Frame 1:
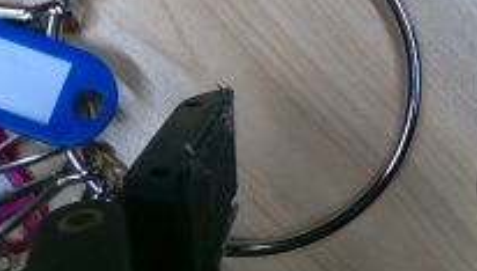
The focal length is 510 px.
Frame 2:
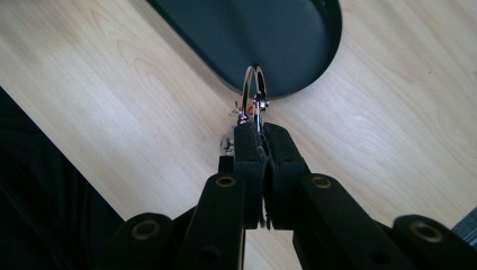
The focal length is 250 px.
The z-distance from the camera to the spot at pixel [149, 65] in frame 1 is 5 inches.
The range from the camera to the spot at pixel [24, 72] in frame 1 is 5 inches.
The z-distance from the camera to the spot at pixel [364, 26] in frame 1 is 5 inches.
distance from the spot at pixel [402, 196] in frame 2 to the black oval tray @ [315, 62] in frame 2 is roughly 7 inches
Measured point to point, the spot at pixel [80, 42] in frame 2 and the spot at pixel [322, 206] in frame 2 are 13 inches apart.
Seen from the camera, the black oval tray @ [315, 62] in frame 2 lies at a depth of 11 inches.
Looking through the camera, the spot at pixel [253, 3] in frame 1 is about 5 inches away.
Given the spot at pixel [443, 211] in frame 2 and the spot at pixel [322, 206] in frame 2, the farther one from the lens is the spot at pixel [443, 211] in frame 2.
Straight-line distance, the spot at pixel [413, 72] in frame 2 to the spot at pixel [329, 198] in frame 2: 12 inches.
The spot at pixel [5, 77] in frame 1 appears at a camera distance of 5 inches.
